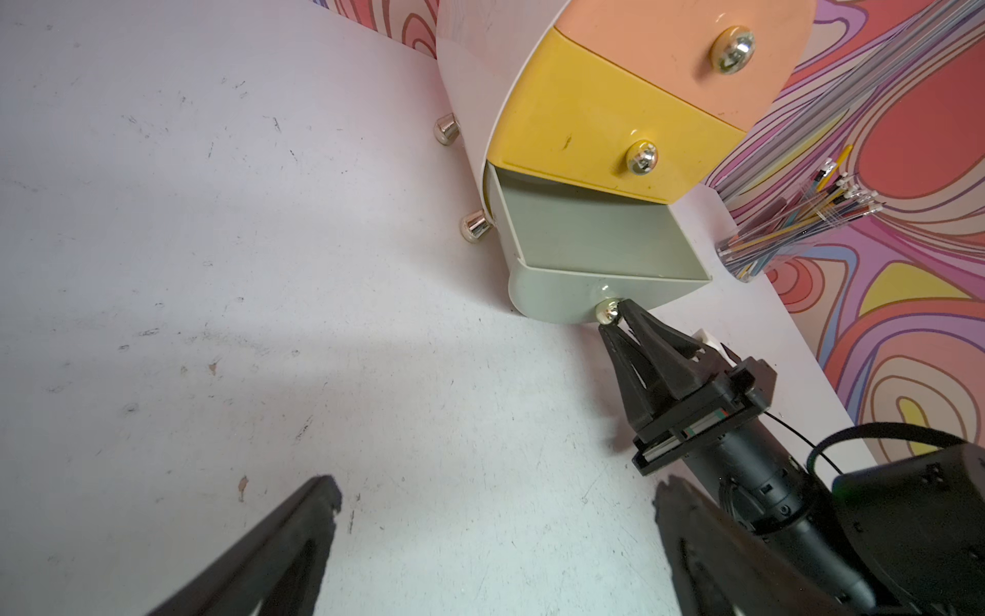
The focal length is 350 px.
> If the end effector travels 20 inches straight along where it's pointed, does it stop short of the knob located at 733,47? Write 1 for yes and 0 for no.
0
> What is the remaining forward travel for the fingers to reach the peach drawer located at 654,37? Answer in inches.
6.8
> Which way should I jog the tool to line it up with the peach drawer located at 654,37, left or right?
right
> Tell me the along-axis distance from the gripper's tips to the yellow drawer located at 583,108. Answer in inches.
7.2
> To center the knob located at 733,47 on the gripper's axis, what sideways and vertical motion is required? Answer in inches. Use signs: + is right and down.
[5.5, -4.8]
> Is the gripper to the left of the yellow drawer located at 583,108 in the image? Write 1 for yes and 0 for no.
1
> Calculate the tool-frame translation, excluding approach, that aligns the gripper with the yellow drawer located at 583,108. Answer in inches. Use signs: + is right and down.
[2.2, -3.6]
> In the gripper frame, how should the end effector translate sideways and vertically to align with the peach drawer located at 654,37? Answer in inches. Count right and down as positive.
[3.5, -4.9]
